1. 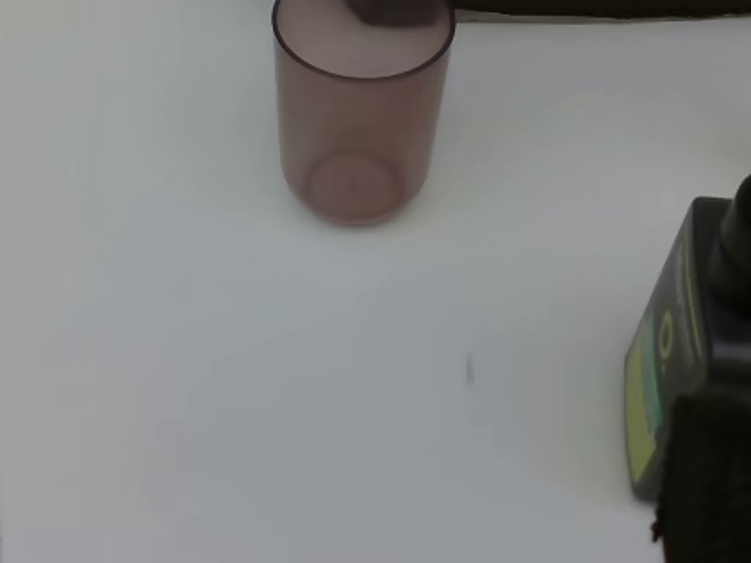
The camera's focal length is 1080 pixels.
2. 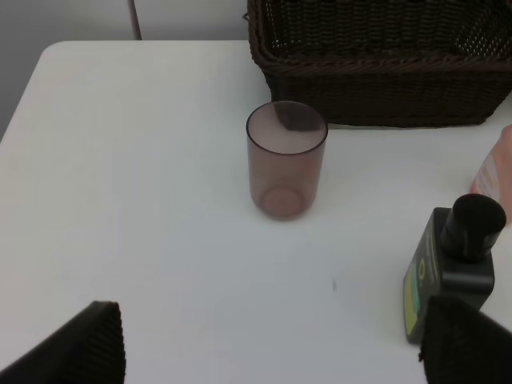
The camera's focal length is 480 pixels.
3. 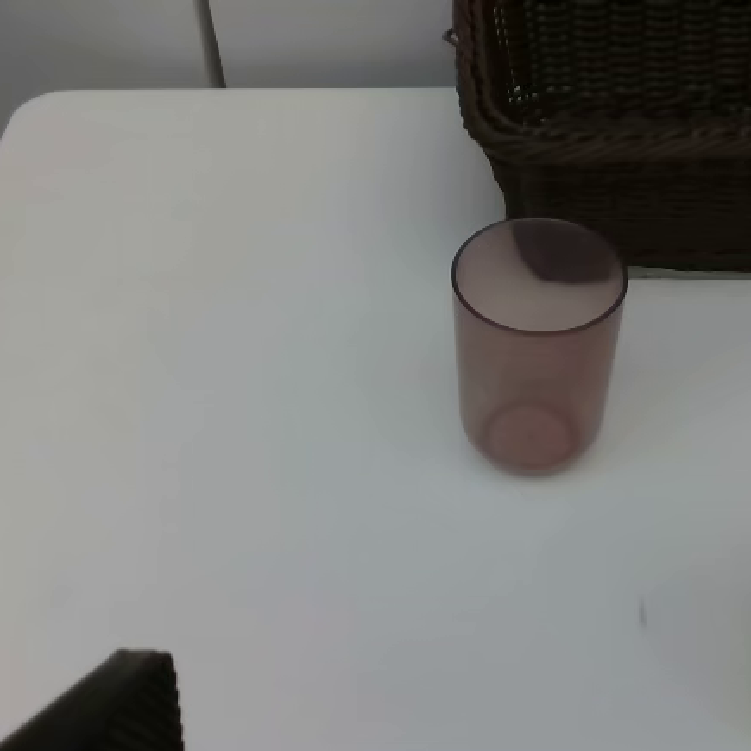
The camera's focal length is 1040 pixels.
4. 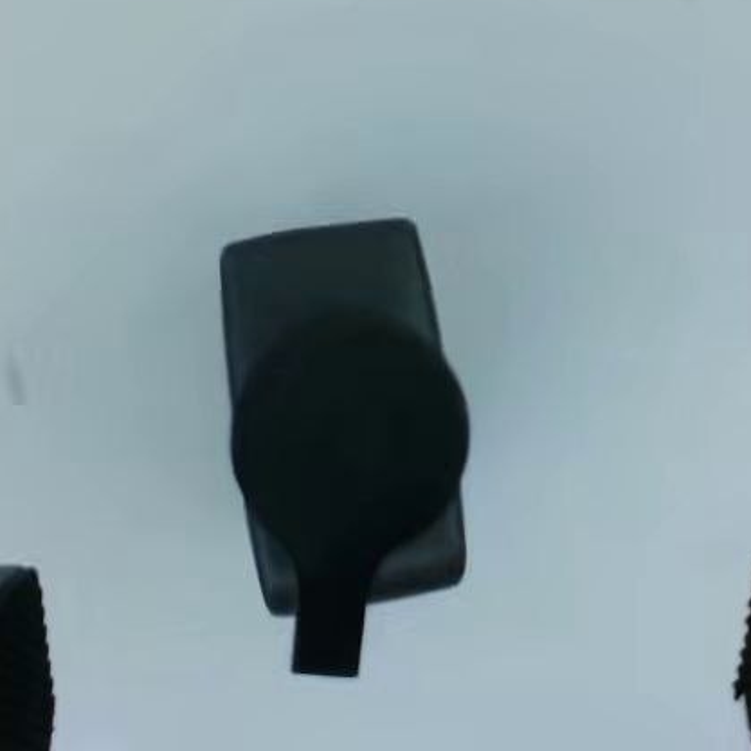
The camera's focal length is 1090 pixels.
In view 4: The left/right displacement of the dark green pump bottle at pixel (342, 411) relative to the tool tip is 0.6cm left.
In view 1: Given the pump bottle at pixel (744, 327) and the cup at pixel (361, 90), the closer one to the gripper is the pump bottle.
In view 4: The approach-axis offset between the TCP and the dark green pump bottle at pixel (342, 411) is 2.4cm.
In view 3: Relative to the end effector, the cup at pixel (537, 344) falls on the right.
